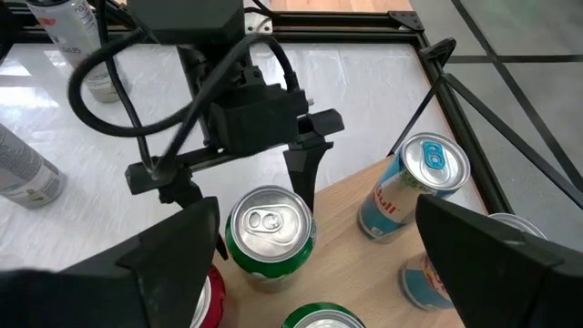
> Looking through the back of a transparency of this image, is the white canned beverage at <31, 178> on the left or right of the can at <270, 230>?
right
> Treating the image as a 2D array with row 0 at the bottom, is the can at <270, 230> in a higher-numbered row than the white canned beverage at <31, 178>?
no
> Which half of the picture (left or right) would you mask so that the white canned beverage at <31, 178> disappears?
left
